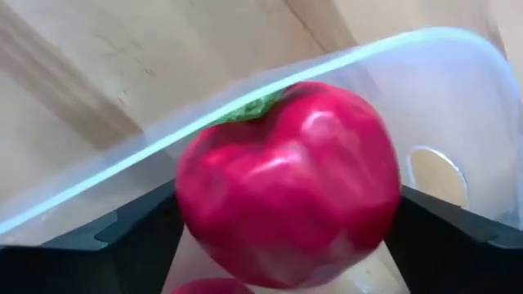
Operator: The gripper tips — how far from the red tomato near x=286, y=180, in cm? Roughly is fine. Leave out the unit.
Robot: 4
